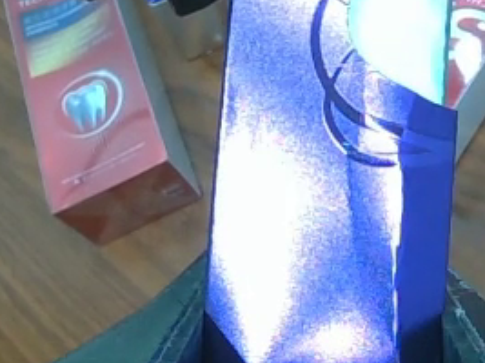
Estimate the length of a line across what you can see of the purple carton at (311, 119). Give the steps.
Actual size ≈ 3.8 cm
Edge pixels: (222, 114), (454, 127)
Size in pixels = √((454 − 222)² + (127 − 114)²) = 232 px
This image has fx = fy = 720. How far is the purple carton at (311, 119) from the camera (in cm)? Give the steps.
Distance from the camera = focal length × actual size ÷ size in pixels = 720 × 3.8 ÷ 232 = 11.8 cm
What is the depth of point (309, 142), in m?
0.12
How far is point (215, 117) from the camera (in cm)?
35.4
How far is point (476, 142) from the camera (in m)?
0.32
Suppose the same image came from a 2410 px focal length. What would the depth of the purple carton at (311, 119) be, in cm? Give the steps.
Distance from the camera = focal length × actual size ÷ size in pixels = 2410 × 3.8 ÷ 232 = 39.5 cm
